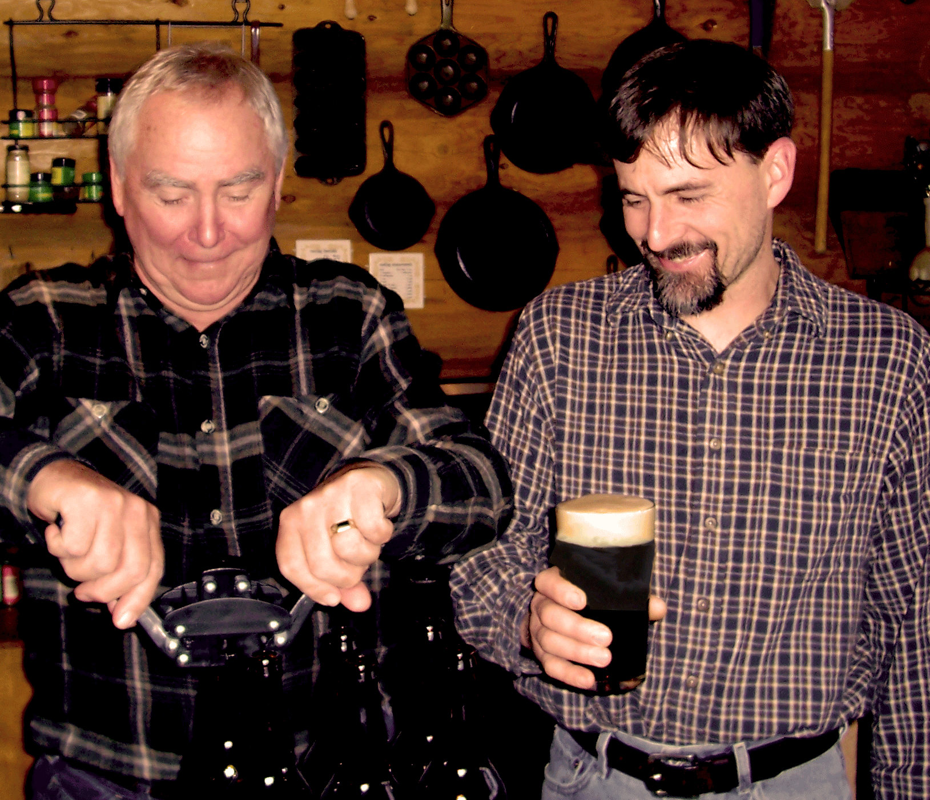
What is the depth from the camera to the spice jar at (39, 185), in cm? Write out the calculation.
Edge pixels: (40, 171), (40, 203)
Real size across the line of sight: about 9.1 cm
Apparent size = 203 - 171 = 32 px
Focal length: about 840 px
Distance from the camera = focal length * real size / apparent size = 840 * 9.1 / 32 = 238.9 cm
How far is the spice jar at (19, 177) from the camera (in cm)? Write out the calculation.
Edge pixels: (18, 144), (18, 202)
Real size across the line of sight: about 17.2 cm
Apparent size = 202 - 144 = 58 px
Distance from the camera = focal length * real size / apparent size = 840 * 17.2 / 58 = 249.1 cm
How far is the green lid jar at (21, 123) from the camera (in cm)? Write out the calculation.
Edge pixels: (21, 109), (21, 138)
Real size across the line of sight: about 8.7 cm
Apparent size = 138 - 109 = 29 px
Distance from the camera = focal length * real size / apparent size = 840 * 8.7 / 29 = 252.0 cm
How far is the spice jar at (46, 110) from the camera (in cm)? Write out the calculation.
Edge pixels: (44, 76), (44, 137)
Real size across the line of sight: about 18.1 cm
Apparent size = 137 - 76 = 61 px
Distance from the camera = focal length * real size / apparent size = 840 * 18.1 / 61 = 249.2 cm
